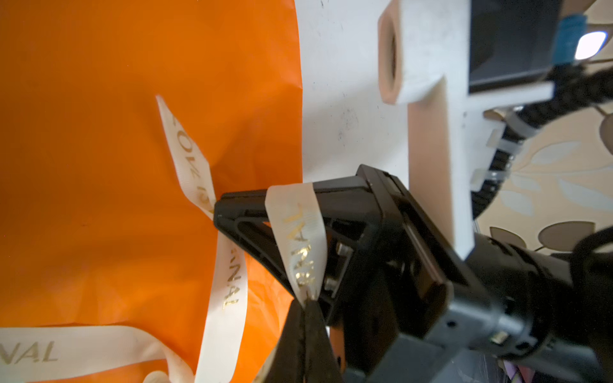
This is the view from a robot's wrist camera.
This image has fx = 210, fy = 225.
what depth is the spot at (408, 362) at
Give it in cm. 8.2
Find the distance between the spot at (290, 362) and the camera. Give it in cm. 6.2
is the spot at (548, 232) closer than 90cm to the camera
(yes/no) yes
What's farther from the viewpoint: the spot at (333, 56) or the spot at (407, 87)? spot at (333, 56)
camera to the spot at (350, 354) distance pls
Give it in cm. 9.4
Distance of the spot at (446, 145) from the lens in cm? 7.9
